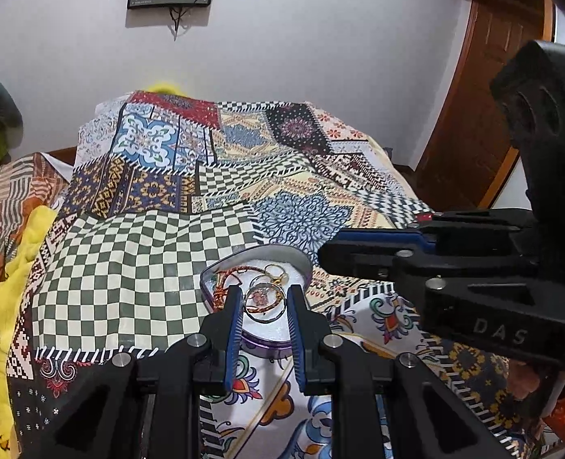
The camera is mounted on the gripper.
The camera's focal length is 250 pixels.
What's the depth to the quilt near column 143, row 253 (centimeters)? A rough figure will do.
23
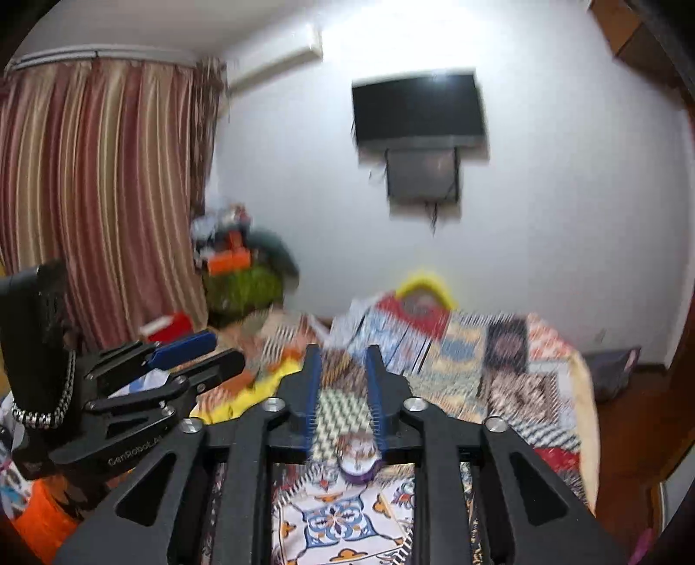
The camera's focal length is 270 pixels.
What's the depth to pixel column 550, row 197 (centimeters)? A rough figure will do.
102
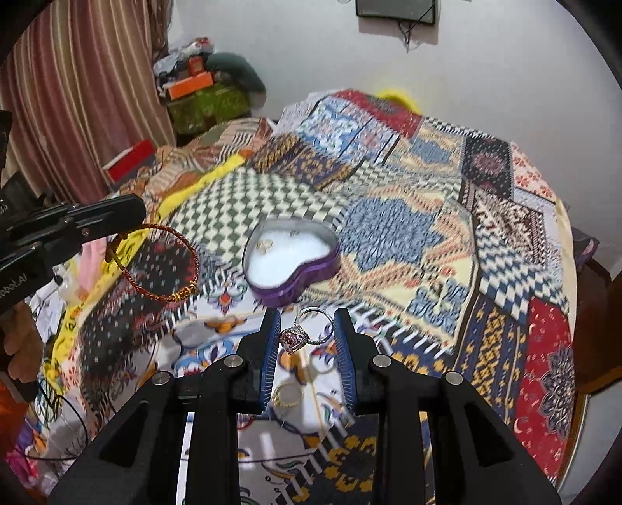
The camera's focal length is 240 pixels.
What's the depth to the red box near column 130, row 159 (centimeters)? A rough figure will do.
88
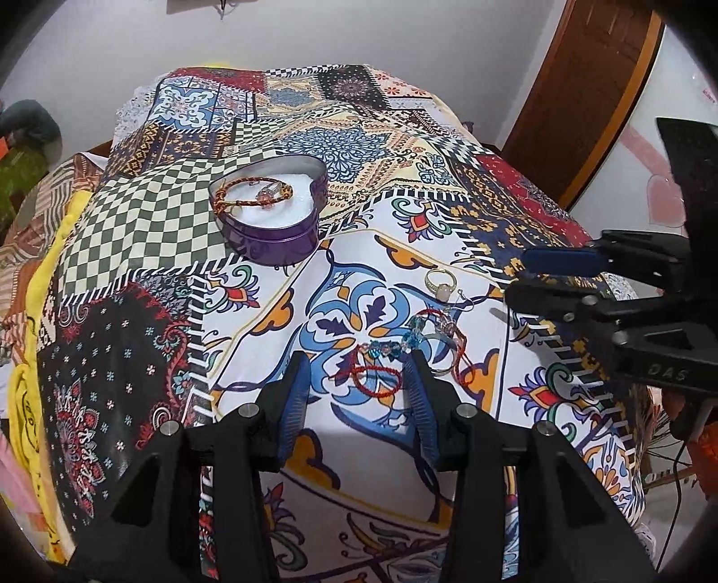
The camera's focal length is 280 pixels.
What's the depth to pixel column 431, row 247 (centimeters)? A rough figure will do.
18
